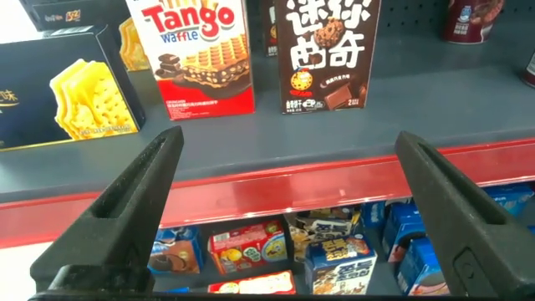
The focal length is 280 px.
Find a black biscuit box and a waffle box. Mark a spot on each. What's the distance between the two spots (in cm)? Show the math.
Black biscuit box: pixel (63, 84), depth ≈ 25.8 cm
Waffle box: pixel (201, 54), depth ≈ 26.2 cm
Offset across the image ≈ 13.3 cm
Depth offset = 26.2 - 25.8 = 0.4 cm
Total distance = √(offset across the image² + depth offset²) = √(13.3² + 0.4²) = 13.3 cm
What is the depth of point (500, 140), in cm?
25.8
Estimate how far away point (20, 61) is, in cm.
24.1
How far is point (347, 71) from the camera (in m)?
0.27
